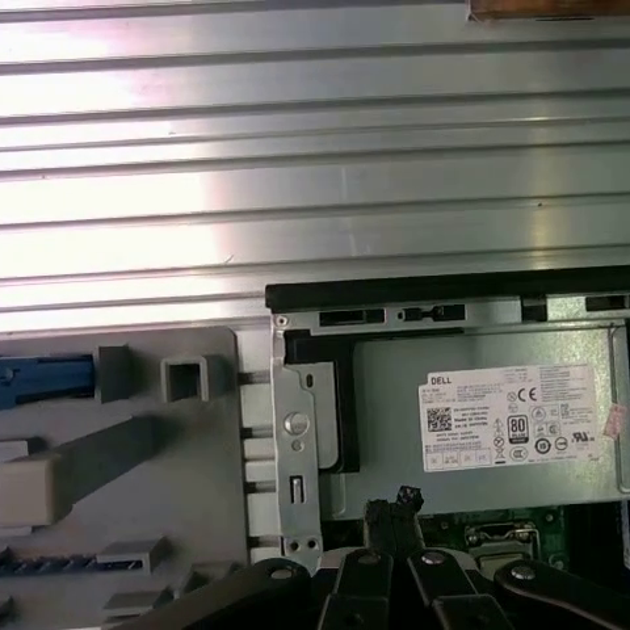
Prompt: In the real world, how wide is the white sticker at (530, 414), in cm? Digits only.
Response: 4.2

Prompt: Find the depth of the white sticker at (530, 414). Use cm. Digits only.
Response: 22.4

